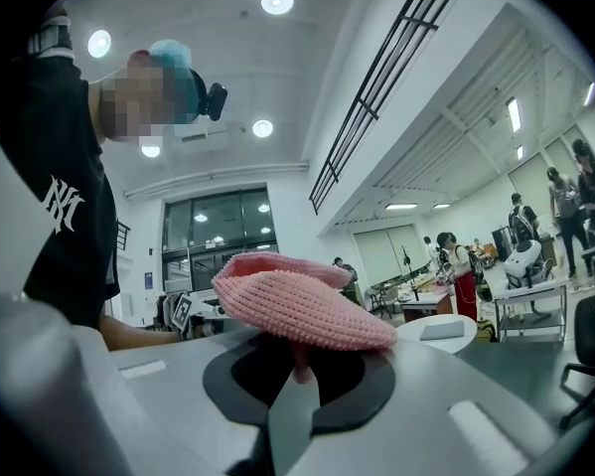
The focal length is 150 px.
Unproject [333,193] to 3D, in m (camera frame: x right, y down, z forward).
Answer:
(0.801, -1.011, 3.268)

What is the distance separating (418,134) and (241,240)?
476.8 cm

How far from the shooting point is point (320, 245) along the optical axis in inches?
181.02

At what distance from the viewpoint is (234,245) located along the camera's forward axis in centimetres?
430.5

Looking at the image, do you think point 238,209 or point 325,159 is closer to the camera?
point 325,159

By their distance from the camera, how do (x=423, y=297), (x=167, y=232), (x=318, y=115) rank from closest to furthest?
1. (x=423, y=297)
2. (x=318, y=115)
3. (x=167, y=232)

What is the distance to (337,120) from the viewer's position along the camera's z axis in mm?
2957

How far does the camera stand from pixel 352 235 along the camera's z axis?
4968 millimetres

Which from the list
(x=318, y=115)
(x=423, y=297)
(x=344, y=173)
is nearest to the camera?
(x=423, y=297)

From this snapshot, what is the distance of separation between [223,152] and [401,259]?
24.694ft

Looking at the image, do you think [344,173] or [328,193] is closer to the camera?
[344,173]

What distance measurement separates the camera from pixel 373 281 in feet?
15.311

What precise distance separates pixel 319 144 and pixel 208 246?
14.615ft

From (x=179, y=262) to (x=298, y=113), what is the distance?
5843 millimetres

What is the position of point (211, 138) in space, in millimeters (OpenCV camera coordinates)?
(-2455, -2841, 3522)

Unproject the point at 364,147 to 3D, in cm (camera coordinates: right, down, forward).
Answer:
(104.2, -143.8, 206.6)

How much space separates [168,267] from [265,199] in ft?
12.677

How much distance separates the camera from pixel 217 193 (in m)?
4.713

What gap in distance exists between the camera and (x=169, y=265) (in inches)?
149.57

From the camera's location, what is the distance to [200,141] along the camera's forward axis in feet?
11.403

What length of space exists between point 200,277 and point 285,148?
504.4 centimetres

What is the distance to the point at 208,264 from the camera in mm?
3989
